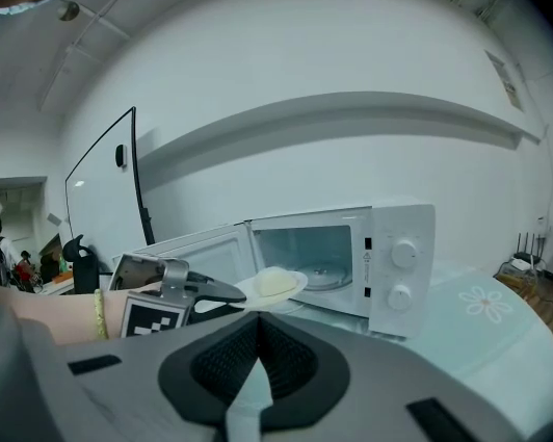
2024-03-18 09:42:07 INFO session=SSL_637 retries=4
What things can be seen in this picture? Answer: There is an open white appliance with two knobs, a white plate with a pale item on it, a robotic gripper, a whiteboard and a table with a flower-patterned cover.
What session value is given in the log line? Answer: SSL_637
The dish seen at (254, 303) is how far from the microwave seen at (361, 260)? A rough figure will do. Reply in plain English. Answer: Straight line: 9 inches.
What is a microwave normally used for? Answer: It is normally used to heat or cook food quickly.
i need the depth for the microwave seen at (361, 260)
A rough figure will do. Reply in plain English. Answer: Depth: 11 inches.
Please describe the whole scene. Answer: A gripper holds a white plate with a pale, rounded item on it in front of an open white microwave. The microwave stands on a pale table cover with a flower design, against a white wall. A whiteboard and some people are visible further back on the left.
